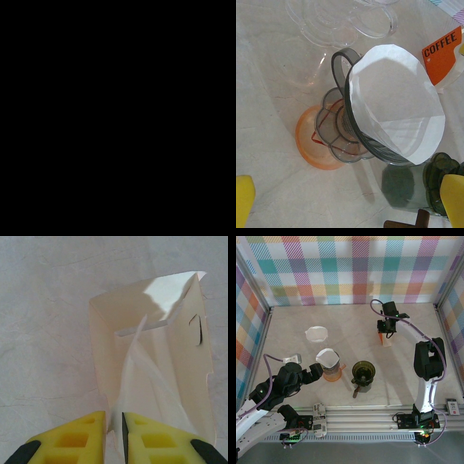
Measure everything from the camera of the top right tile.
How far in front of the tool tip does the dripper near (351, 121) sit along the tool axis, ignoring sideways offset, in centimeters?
5.8
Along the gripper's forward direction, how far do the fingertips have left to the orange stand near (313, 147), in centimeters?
16.6
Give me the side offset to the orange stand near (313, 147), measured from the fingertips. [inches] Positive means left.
2.0
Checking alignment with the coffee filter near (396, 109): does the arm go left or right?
right
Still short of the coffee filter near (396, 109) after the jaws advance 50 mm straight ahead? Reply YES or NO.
YES
